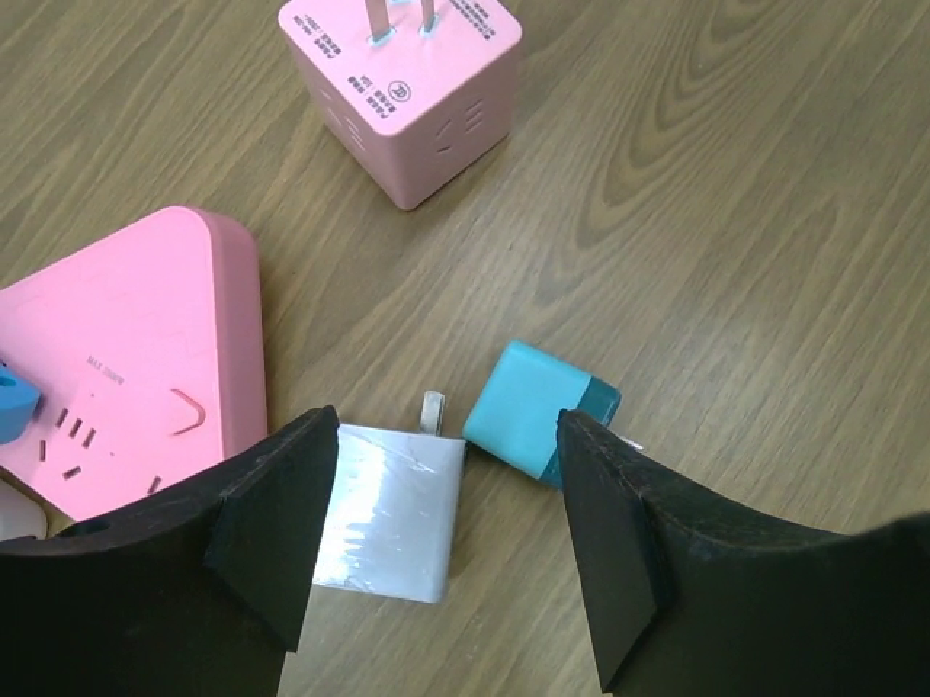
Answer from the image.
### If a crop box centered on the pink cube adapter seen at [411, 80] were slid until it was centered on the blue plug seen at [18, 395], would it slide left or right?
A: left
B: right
A

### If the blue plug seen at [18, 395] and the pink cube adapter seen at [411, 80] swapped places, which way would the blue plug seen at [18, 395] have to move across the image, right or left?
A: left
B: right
B

